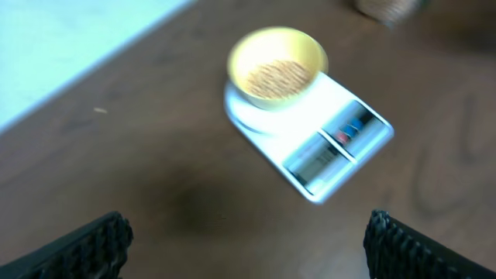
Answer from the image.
| left or right from the fingertips to the white kitchen scale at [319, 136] | right |
| the white kitchen scale forward separation from the gripper tips along the tool axis (cm) | 23 |
| fingertip plane to the bowl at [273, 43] (cm) | 31 |
